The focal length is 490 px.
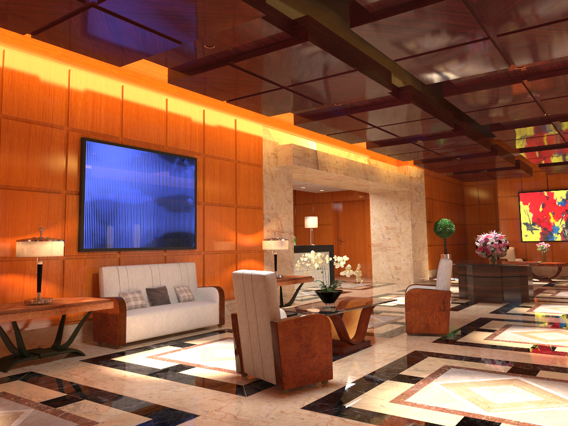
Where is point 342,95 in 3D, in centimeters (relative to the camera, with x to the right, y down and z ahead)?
(84, -139, 701)

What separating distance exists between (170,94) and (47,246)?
11.1 ft

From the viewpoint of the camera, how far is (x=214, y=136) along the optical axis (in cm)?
833

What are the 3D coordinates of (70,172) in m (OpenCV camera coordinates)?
(-2.67, -0.26, 6.13)

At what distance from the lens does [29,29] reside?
186 inches

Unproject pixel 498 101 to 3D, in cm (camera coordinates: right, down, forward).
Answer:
(324, -139, 741)

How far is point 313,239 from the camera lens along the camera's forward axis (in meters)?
18.0

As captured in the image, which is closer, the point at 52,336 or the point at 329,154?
the point at 52,336

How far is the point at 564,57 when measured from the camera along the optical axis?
595cm

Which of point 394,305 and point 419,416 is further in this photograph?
point 394,305

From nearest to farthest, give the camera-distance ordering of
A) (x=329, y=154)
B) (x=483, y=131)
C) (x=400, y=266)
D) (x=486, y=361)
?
(x=486, y=361) → (x=329, y=154) → (x=483, y=131) → (x=400, y=266)

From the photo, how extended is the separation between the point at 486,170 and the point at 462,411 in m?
12.8

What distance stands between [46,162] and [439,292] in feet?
16.7

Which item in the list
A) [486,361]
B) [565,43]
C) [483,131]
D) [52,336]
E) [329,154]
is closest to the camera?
[486,361]

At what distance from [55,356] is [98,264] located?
1.30 meters

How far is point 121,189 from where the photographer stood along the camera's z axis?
6667mm

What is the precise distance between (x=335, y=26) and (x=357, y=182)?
20.4ft

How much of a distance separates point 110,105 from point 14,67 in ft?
4.25

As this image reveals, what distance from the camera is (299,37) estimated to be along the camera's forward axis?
518 cm

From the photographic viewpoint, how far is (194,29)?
4782mm

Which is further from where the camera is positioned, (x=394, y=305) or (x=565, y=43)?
(x=394, y=305)

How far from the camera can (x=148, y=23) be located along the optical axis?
15.2ft

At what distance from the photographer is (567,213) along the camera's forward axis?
1625 cm
